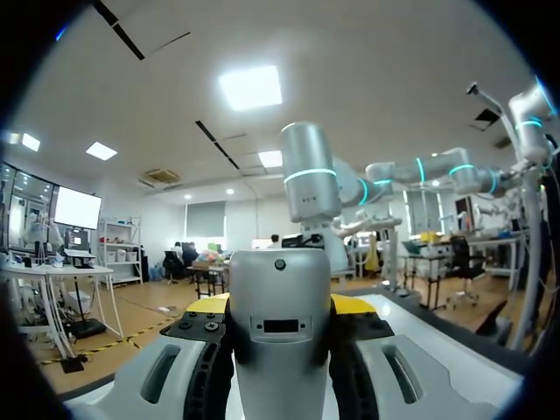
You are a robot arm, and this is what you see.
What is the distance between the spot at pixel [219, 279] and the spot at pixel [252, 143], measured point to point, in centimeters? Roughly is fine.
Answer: Just about 269 cm.
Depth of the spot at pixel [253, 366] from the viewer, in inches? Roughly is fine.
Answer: The spot at pixel [253, 366] sits about 3 in away.
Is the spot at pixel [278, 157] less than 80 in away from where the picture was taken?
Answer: No
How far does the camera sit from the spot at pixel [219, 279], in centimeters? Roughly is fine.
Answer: 348 cm from the camera.
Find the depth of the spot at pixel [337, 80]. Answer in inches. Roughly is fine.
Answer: Depth: 62 in.
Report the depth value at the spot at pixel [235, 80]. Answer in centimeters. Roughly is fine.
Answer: That's 144 cm.
